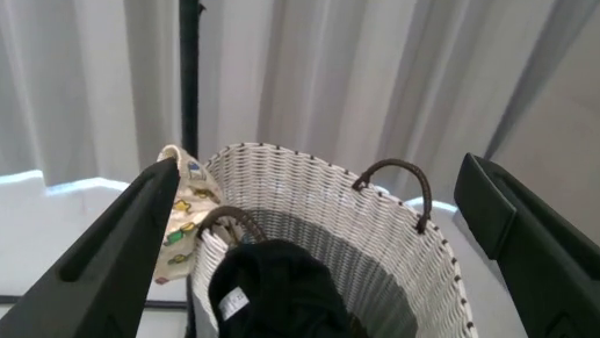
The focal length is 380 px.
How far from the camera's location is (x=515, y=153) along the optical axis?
1219 mm

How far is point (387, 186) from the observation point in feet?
3.92

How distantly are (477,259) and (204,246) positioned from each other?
1.08 metres

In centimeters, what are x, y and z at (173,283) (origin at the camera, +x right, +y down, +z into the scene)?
(-32.8, 29.7, 95.0)

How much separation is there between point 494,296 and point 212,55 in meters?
1.05

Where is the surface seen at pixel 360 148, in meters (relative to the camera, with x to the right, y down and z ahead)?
(0.175, -0.061, 1.107)

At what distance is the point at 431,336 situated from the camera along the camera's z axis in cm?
51.9

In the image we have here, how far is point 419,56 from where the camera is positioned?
1005 mm

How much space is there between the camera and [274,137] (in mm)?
1059

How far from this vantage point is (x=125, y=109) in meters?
0.99

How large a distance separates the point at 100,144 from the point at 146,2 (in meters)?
0.41

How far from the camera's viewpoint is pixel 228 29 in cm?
89.7

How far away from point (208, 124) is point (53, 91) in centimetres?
39.9

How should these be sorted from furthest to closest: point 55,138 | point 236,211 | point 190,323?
point 55,138 > point 190,323 > point 236,211

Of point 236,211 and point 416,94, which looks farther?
point 416,94

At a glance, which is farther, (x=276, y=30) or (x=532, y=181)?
(x=532, y=181)

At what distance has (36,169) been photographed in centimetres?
112.6

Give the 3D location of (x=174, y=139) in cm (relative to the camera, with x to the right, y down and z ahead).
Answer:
(-35.6, -8.2, 105.2)

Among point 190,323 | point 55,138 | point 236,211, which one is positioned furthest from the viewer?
point 55,138

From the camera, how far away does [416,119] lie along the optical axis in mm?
1089

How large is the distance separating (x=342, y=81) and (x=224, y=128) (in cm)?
34.0

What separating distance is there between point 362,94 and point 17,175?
1077 millimetres
